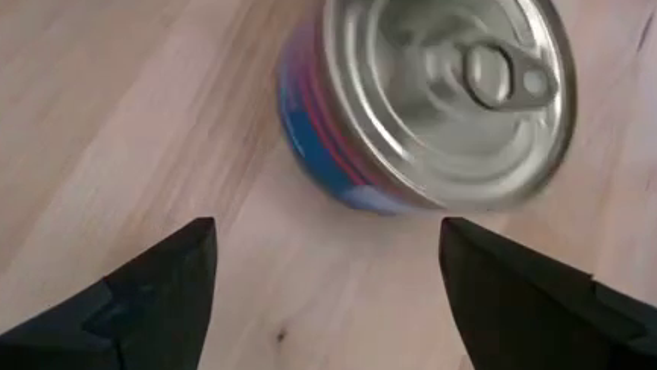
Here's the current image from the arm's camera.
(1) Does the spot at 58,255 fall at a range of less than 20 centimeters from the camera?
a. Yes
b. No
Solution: a. Yes
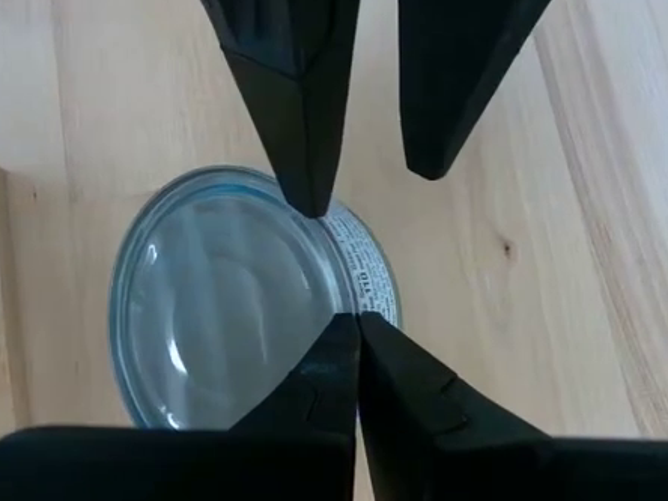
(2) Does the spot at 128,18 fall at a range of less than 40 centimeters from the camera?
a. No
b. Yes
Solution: b. Yes
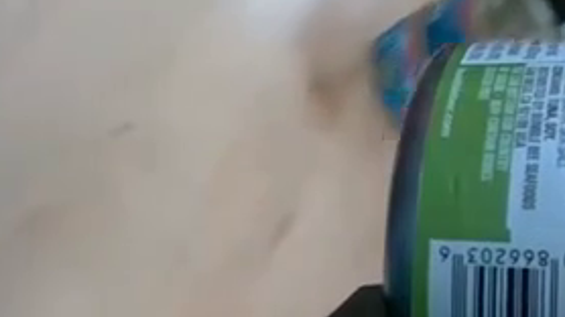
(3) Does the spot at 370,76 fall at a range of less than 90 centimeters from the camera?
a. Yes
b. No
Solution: a. Yes
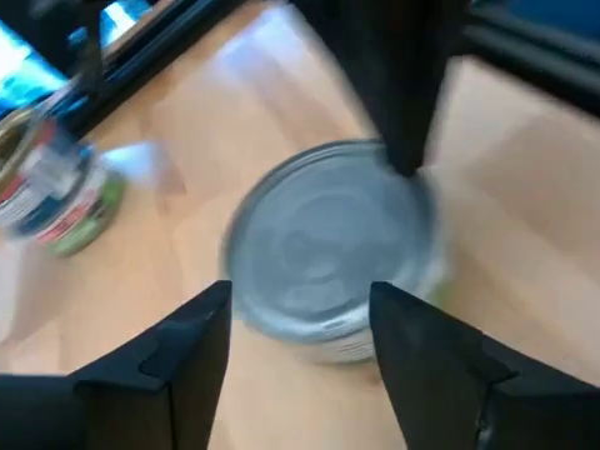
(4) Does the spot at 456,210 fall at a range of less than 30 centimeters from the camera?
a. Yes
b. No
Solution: a. Yes
